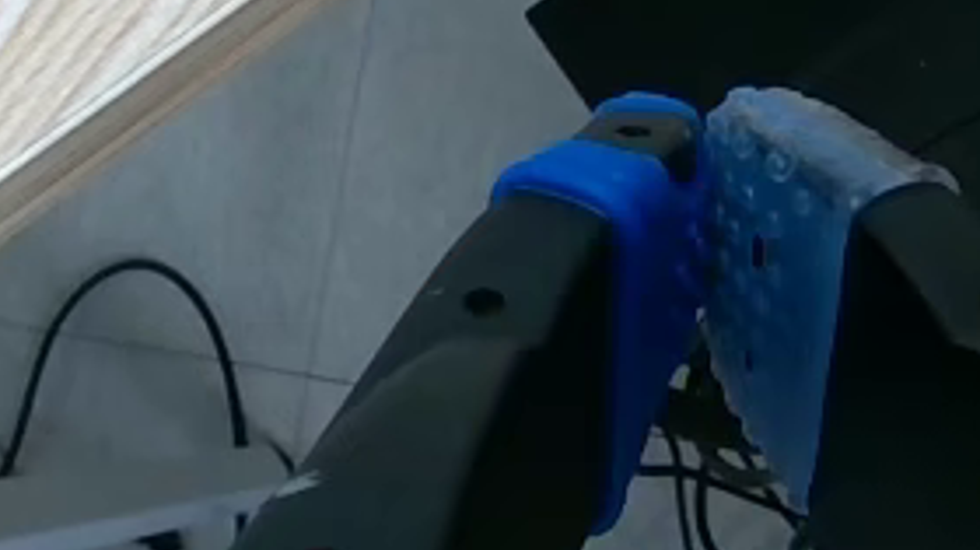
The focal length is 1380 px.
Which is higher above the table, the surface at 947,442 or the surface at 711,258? The surface at 947,442.
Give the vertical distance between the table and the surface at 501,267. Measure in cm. Roughly 7.8cm.
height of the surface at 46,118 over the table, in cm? Roughly 0.0cm.
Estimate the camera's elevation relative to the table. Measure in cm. Roughly 16.9cm.
